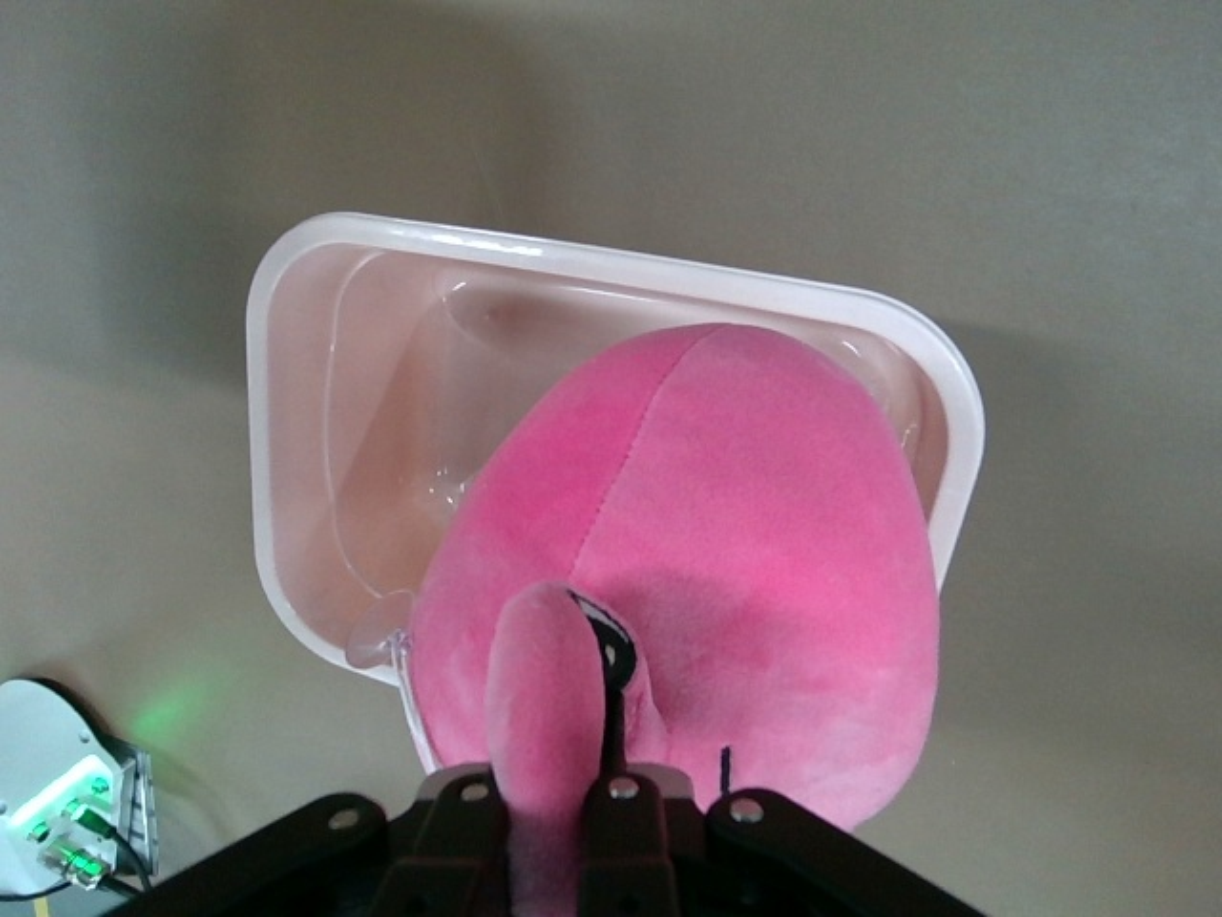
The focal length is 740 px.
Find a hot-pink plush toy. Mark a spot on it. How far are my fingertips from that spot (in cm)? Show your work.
Where the fingertips would meet: pixel (566, 730), depth: about 16.4 cm
Hot-pink plush toy: pixel (711, 482), depth: about 17.8 cm
Forward = object depth - fingertip depth = 17.8 - 16.4 = 1.4 cm
Right of the fingertips: about 3.4 cm
Down from the fingertips: about -5.5 cm
Distance = sqrt(forward^2 + right^2 + down^2) = sqrt(1.4^2 + 3.4^2 + (-5.5)^2) = 6.6 cm
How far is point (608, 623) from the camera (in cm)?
15.4
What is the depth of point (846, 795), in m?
0.173
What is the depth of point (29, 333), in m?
0.590
